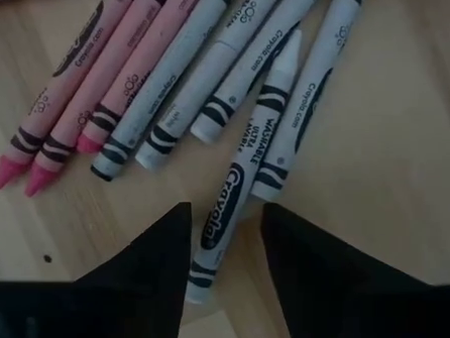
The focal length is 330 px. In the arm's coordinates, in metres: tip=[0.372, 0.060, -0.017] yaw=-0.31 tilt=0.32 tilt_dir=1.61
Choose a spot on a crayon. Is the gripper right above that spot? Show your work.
Crayon: pixel (225, 215)
Going straight down, the gripper lands at: (232, 219)
Gap right in the image ≈ -0.002 m
Gap up in the image ≈ 0.005 m
Image right, in the arm's axes = (cos(yaw), sin(yaw)) = (cos(-0.31), sin(-0.31)) = (0.952, -0.305)
Image up, in the arm's axes = (-sin(yaw), cos(yaw)) = (0.305, 0.952)
Move = gap right · image right + gap up · image up = -0.002 · (0.952, -0.305) + 0.005 · (0.305, 0.952) = (0.000, 0.005) m
Goal = tip + move = (0.372, 0.060) + (0.000, 0.005) = (0.372, 0.065) m
Length of the move = √(0.000² + 0.005²) = 0.005 m
Lined up (within 0.02 m)? 0.005 < 0.02, so yes
